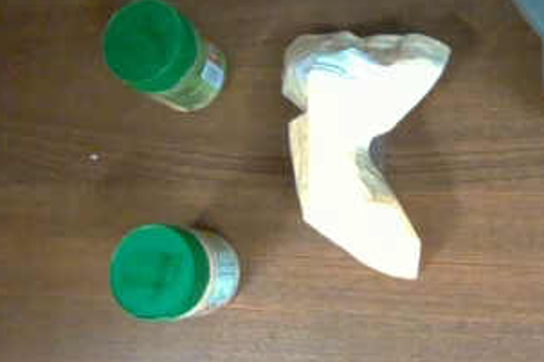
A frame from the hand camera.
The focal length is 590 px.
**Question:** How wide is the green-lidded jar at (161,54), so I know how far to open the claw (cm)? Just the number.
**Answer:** 6.1

